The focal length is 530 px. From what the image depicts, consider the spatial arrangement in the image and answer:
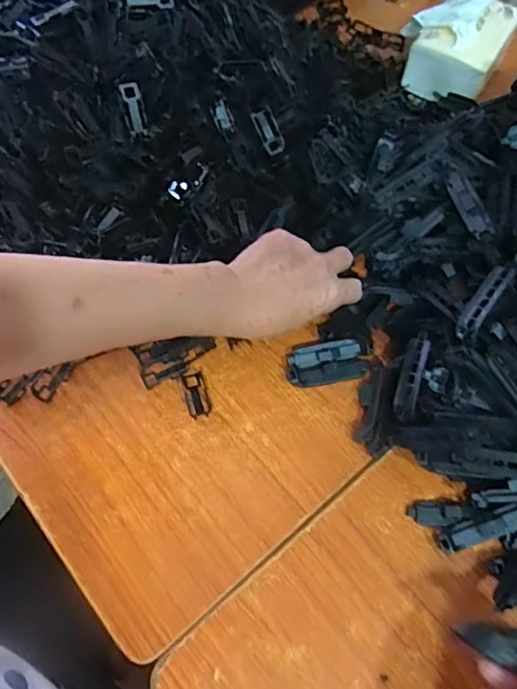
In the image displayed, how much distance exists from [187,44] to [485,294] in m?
0.321

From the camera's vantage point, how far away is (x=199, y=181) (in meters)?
0.479

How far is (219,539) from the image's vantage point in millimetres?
398

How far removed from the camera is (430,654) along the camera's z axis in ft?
1.208

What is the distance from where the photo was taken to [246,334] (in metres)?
0.394

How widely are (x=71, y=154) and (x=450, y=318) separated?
345mm

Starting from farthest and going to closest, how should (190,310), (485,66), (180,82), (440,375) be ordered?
1. (485,66)
2. (180,82)
3. (440,375)
4. (190,310)

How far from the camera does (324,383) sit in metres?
0.458

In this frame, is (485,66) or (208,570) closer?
(208,570)

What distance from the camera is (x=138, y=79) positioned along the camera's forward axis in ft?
1.448

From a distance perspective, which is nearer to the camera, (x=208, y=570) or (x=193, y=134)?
(x=208, y=570)

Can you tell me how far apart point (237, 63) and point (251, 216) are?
0.127 m

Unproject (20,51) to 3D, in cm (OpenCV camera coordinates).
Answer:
(-20.7, -25.5, 45.9)

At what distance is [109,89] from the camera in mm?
442

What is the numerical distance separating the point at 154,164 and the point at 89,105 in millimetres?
70

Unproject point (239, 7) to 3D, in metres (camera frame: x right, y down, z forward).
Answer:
(-0.017, -0.305, 0.478)

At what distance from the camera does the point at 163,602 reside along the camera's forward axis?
37.7cm

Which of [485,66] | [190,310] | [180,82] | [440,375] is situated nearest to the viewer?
[190,310]

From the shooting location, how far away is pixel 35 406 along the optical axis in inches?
17.20

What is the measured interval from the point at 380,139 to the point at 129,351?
1.040ft

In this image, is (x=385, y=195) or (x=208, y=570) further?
(x=385, y=195)

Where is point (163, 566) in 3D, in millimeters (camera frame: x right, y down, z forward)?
(-70, 164, 389)

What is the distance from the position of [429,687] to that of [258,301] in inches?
11.44
